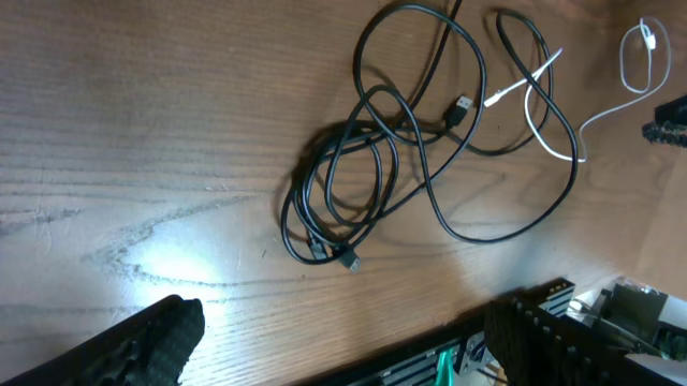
Depth-wise, of the surface at <79, 216> and the surface at <12, 105>, the nearer is the surface at <12, 105>.
Depth-wise, of the surface at <267, 221> and the surface at <527, 340>, the nearer is the surface at <527, 340>.
Depth-wise, of the surface at <160, 355> and the surface at <126, 157>, the nearer is the surface at <160, 355>.
